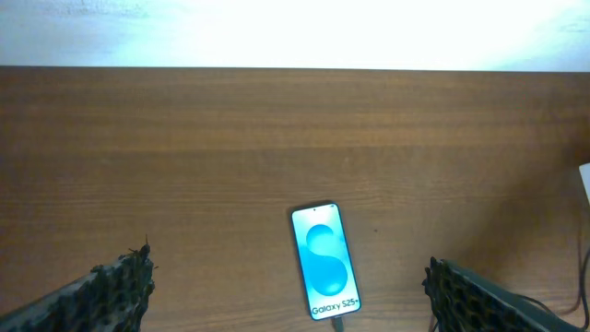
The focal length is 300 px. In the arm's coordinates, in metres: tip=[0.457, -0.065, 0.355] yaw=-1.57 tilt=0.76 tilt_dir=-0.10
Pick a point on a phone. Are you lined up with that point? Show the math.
Phone: pixel (318, 230)
Where the gripper would land, going straight down: (269, 261)
Offset right in the image ~ 0.072 m
Offset up in the image ~ 0.047 m
Image right, in the arm's axes = (cos(yaw), sin(yaw)) = (cos(-1.57), sin(-1.57)) = (0.001, -1.000)
Image up, in the arm's axes = (-sin(yaw), cos(yaw)) = (1.000, 0.001)
Move = offset right * image right + offset up * image up = 0.072 * (0.001, -1.000) + 0.047 * (1.000, 0.001) = (0.047, -0.072) m
Goal = tip + move = (0.457, -0.065) + (0.047, -0.072) = (0.504, -0.137) m
Length of the move = sqrt(0.047**2 + (-0.072)**2) = 0.086 m
Lined up (within 0.02 m)? 0.086 >= 0.02, so no
